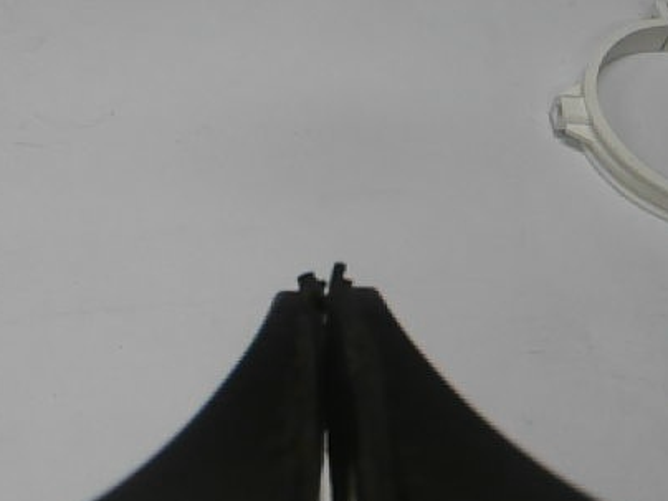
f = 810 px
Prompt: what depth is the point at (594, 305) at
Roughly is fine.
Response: 37 centimeters

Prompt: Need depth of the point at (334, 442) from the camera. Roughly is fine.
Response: 11 centimeters

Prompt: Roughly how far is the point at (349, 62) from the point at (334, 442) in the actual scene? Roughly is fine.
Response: 33 centimeters

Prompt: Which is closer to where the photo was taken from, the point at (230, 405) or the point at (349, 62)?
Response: the point at (230, 405)

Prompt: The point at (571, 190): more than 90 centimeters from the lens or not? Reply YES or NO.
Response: NO

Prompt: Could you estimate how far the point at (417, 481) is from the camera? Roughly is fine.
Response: 7 centimeters

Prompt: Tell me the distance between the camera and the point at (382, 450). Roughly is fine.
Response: 8 centimeters

